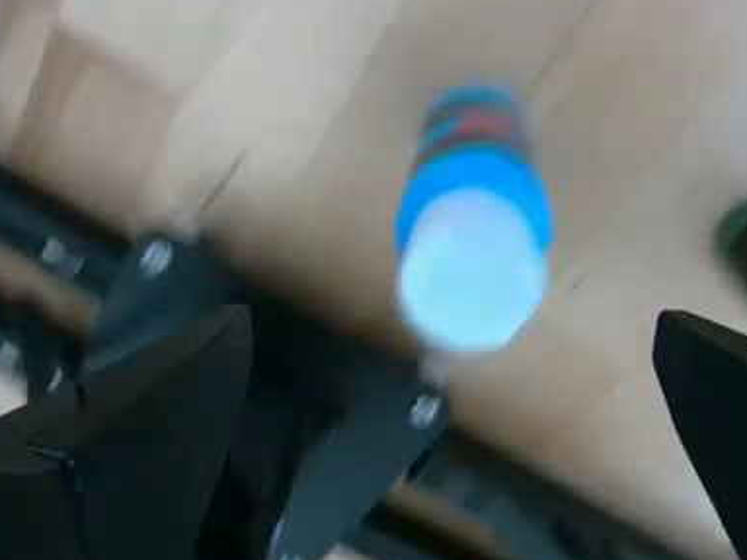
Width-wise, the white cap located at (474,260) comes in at 28 mm.
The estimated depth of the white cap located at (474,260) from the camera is 116 mm.
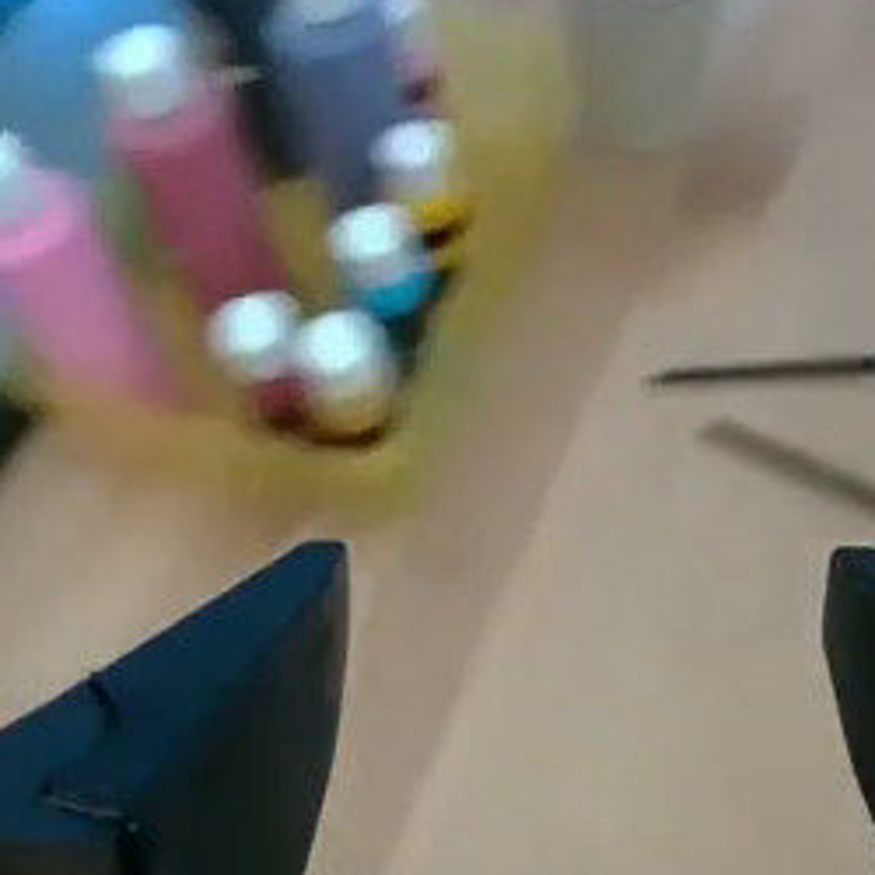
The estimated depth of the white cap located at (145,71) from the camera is 414 mm.
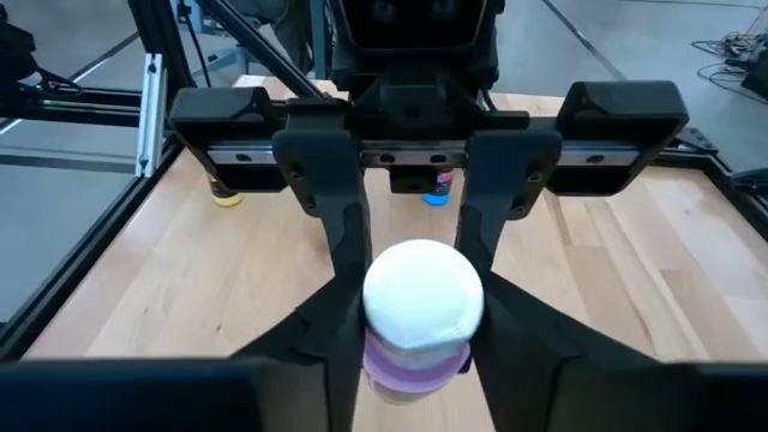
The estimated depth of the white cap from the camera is 86 mm.
